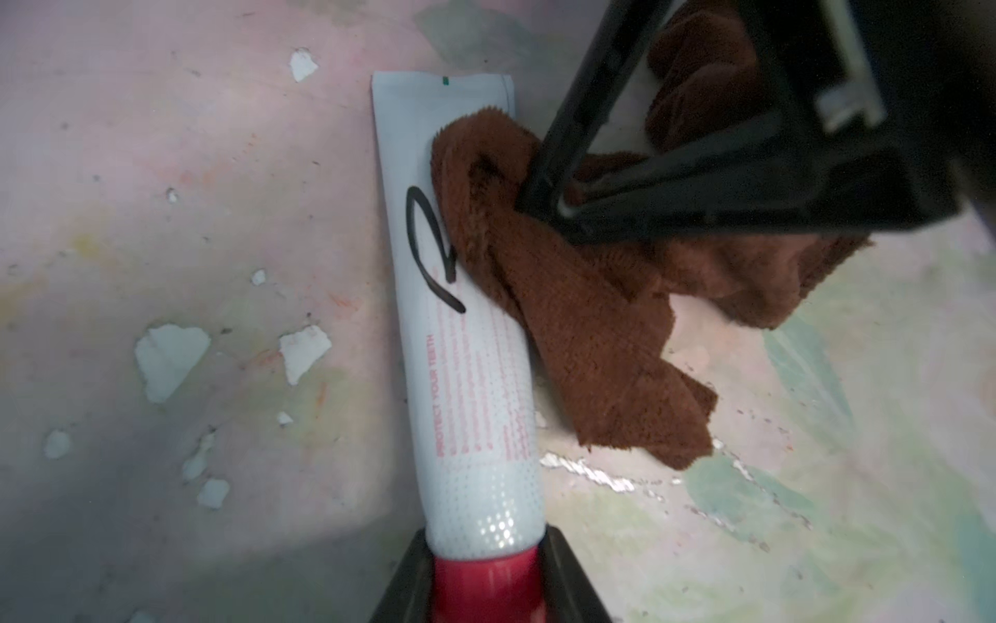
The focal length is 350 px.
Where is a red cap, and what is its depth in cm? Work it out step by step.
Location: (485, 588)
Endpoints: (433, 584), (541, 584)
Span in the image = 541 - 433 = 108 px
True span ≈ 2.4 cm
Depth = focal length · true span / span in the image = 350 · 2.4 / 108 = 7.8 cm
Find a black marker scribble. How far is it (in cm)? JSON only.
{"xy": [412, 231], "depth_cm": 9.9}
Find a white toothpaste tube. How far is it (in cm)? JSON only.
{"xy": [473, 378], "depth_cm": 8.8}
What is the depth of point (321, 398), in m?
0.100
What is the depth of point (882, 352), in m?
0.134
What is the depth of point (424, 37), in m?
0.128
